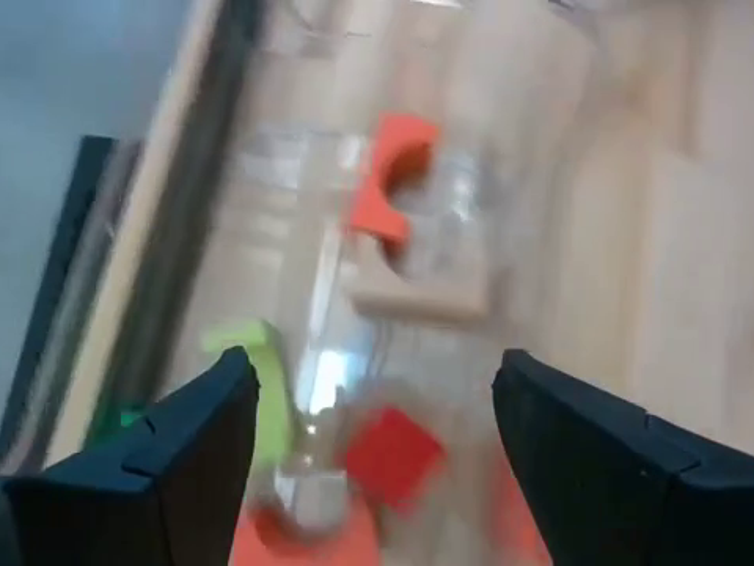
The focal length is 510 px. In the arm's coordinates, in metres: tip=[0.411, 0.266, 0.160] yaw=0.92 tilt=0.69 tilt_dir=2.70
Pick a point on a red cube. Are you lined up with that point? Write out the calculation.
Red cube: pixel (393, 456)
Where the gripper would land, going straight down: (393, 410)
Error right in the picture: about -0.001 m
Error up in the picture: about -0.017 m
Picture right, in the arm's axes = (cos(yaw), sin(yaw)) = (cos(0.92), sin(0.92)) = (0.606, 0.796)
Picture up, in the arm's axes = (-sin(yaw), cos(yaw)) = (-0.796, 0.606)
Move = error right * picture right + error up * picture up = -0.001 * (0.606, 0.796) + (-0.017) * (-0.796, 0.606) = (0.013, -0.011) m
Target = tip + move = (0.411, 0.266) + (0.013, -0.011) = (0.424, 0.255) m
Distance to move = sqrt(0.013^2 + (-0.011)^2) = 0.017 m
Lined up (within 0.02 m)? 0.017 < 0.02, so yes
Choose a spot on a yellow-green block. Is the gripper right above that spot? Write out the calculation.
Yellow-green block: pixel (272, 406)
Where the gripper would land, going straight down: (393, 410)
Error right in the picture: about -0.057 m
Error up in the picture: about 0.006 m
Picture right, in the arm's axes = (cos(yaw), sin(yaw)) = (cos(0.92), sin(0.92)) = (0.606, 0.796)
Picture up, in the arm's axes = (-sin(yaw), cos(yaw)) = (-0.796, 0.606)
Move = error right * picture right + error up * picture up = -0.057 * (0.606, 0.796) + 0.006 * (-0.796, 0.606) = (-0.039, -0.042) m
Target = tip + move = (0.411, 0.266) + (-0.039, -0.042) = (0.372, 0.224) m
Distance to move = sqrt((-0.039)^2 + (-0.042)^2) = 0.057 m
Lined up (within 0.02 m)? 0.057 >= 0.02, so no
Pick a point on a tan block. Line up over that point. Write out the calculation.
Tan block: pixel (424, 291)
Where the gripper would land, going straight down: (393, 410)
Error right in the picture: about 0.015 m
Error up in the picture: about 0.052 m
Picture right, in the arm's axes = (cos(yaw), sin(yaw)) = (cos(0.92), sin(0.92)) = (0.606, 0.796)
Picture up, in the arm's axes = (-sin(yaw), cos(yaw)) = (-0.796, 0.606)
Move = error right * picture right + error up * picture up = 0.015 * (0.606, 0.796) + 0.052 * (-0.796, 0.606) = (-0.032, 0.043) m
Target = tip + move = (0.411, 0.266) + (-0.032, 0.043) = (0.379, 0.309) m
Distance to move = sqrt((-0.032)^2 + 0.043^2) = 0.054 m
Already lined up (within 0.02 m)? 0.054 >= 0.02, so no
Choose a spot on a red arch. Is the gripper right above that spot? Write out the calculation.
Red arch: pixel (388, 165)
Where the gripper would land, going straight down: (393, 410)
Error right in the picture: about 0.003 m
Error up in the picture: about 0.114 m
Picture right, in the arm's axes = (cos(yaw), sin(yaw)) = (cos(0.92), sin(0.92)) = (0.606, 0.796)
Picture up, in the arm's axes = (-sin(yaw), cos(yaw)) = (-0.796, 0.606)
Move = error right * picture right + error up * picture up = 0.003 * (0.606, 0.796) + 0.114 * (-0.796, 0.606) = (-0.089, 0.071) m
Target = tip + move = (0.411, 0.266) + (-0.089, 0.071) = (0.322, 0.337) m
Distance to move = sqrt((-0.089)^2 + 0.071^2) = 0.114 m
Lined up (within 0.02 m)? 0.114 >= 0.02, so no
